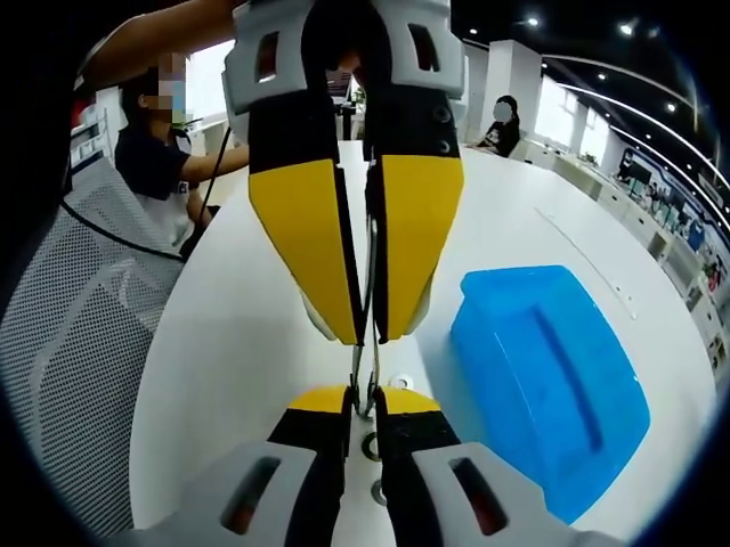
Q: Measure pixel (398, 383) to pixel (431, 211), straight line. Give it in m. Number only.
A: 0.126
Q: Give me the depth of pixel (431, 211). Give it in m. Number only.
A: 0.052
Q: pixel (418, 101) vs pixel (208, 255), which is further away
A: pixel (208, 255)
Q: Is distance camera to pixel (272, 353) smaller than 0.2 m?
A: Yes
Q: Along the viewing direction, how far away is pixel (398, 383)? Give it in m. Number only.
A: 0.146
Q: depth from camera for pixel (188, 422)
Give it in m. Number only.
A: 0.106
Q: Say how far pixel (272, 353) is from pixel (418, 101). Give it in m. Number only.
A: 0.165
